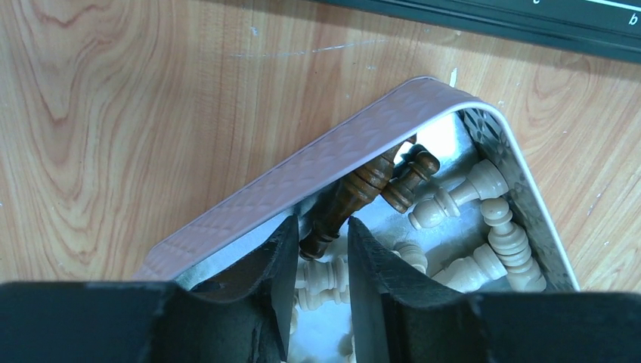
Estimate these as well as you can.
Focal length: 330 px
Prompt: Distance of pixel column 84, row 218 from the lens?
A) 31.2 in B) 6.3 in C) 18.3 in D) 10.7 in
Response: B

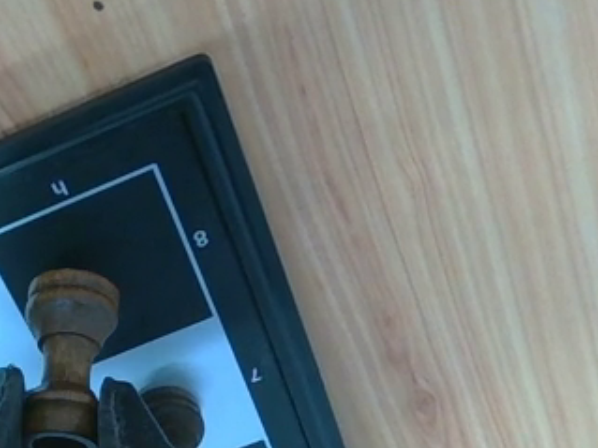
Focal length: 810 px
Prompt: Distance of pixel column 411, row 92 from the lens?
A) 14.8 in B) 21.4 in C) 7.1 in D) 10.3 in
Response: C

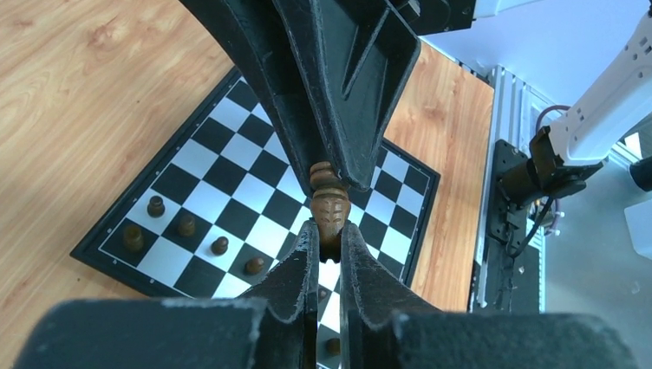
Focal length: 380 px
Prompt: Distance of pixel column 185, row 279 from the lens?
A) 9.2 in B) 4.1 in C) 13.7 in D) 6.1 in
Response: C

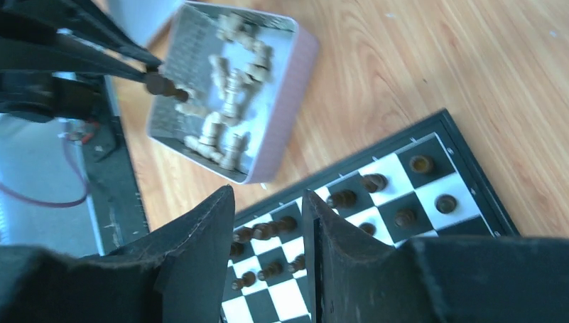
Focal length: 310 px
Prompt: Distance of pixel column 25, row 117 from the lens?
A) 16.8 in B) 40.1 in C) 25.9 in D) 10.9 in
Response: A

